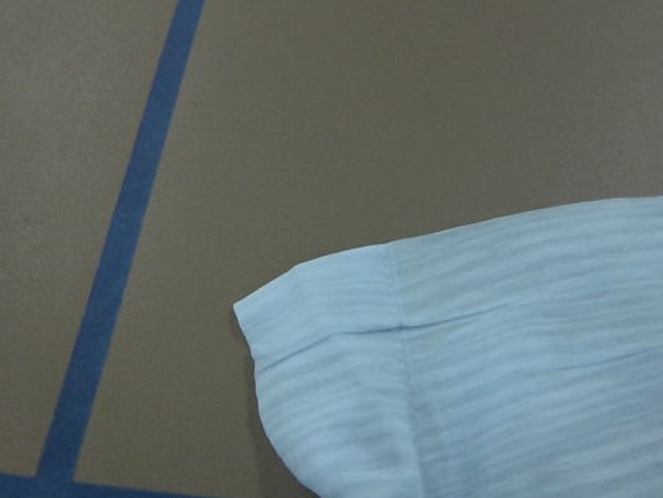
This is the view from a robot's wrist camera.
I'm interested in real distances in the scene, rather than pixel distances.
Q: I want to know how far the spot at pixel (223, 317) is from the spot at pixel (457, 408).
A: approximately 7.2 centimeters
Q: Which is at less depth: the spot at pixel (353, 476) or the spot at pixel (223, 317)?
A: the spot at pixel (353, 476)
Q: Checking: how far is the spot at pixel (155, 391) from my camera right now?
A: approximately 17.6 centimeters
Q: How far do you reckon the spot at pixel (155, 391) is from the spot at pixel (278, 192)?
A: approximately 7.1 centimeters
Q: camera to the spot at pixel (601, 303) distance pls
A: approximately 18.1 centimeters
Q: How much farther from the camera is the spot at pixel (278, 192) than the spot at pixel (457, 408)?
A: approximately 3.0 centimeters
Q: Now find how far the spot at pixel (353, 476) is from the spot at pixel (601, 303).
A: approximately 8.9 centimeters
Q: Find the depth of the spot at pixel (593, 243).
A: approximately 18.9 centimeters
